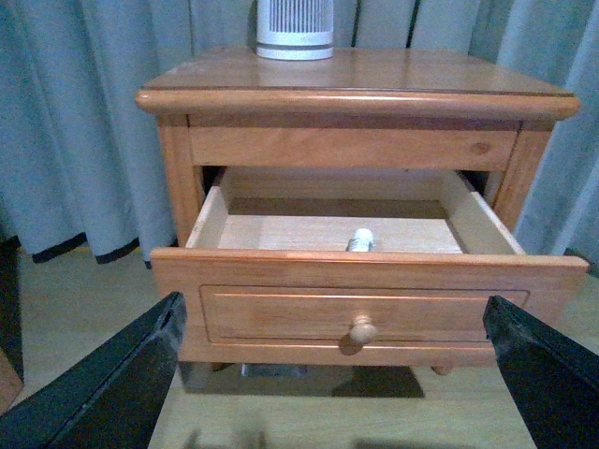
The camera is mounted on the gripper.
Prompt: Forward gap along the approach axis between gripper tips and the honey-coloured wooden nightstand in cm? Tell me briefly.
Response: 35.7 cm or so.

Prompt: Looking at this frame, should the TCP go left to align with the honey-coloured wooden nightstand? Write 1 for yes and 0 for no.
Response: 0

